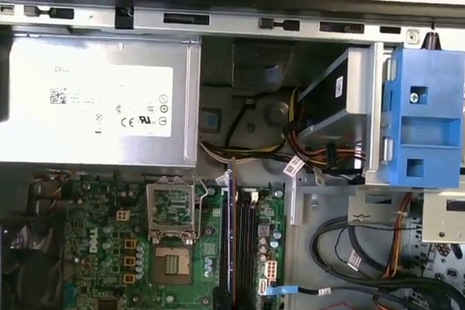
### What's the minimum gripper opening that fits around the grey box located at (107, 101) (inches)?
3.1in.

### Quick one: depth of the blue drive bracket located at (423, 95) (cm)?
19.2cm.

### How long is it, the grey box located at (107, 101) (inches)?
4.7in.

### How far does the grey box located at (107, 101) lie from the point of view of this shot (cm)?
19.5cm.

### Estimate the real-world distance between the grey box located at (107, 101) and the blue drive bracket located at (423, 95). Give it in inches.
7.5in.

